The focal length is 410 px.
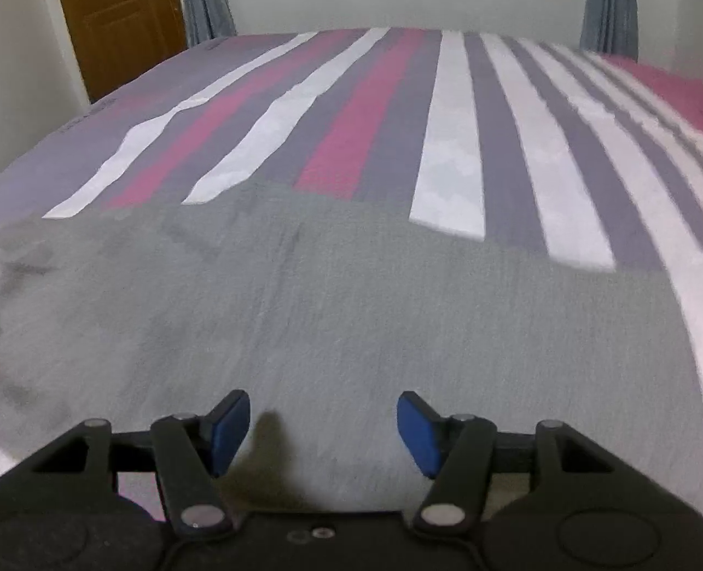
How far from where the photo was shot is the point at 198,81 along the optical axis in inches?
27.26

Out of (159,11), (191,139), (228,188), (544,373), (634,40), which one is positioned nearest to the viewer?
(544,373)

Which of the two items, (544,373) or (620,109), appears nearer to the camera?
(544,373)

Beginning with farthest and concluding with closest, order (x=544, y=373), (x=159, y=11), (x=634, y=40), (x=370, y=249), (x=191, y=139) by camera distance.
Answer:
(x=159, y=11)
(x=634, y=40)
(x=191, y=139)
(x=370, y=249)
(x=544, y=373)

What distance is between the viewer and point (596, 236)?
0.892 feet

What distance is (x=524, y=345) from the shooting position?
20.3 cm

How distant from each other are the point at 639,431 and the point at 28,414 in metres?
0.338

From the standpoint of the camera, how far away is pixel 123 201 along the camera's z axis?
354 mm

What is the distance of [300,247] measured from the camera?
0.873ft

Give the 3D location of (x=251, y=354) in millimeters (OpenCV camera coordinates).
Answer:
(-51, 35, 203)

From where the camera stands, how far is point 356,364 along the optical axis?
19.8 cm

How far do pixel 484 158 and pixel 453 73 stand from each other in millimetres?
333

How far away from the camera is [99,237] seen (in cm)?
31.1

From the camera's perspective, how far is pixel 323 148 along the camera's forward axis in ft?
1.271

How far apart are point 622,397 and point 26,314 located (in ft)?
1.313

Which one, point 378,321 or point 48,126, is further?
point 48,126

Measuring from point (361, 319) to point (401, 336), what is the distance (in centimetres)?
2.4

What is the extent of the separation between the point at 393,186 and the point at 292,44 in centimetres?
80.2

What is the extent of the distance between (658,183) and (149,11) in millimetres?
2312

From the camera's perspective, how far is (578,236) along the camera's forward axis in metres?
0.272

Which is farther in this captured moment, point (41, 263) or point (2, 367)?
point (41, 263)

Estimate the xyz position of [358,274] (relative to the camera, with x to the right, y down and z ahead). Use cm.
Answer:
(0.4, -0.6, 24.6)

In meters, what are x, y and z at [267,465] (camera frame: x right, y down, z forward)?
(-0.036, 0.077, 0.161)
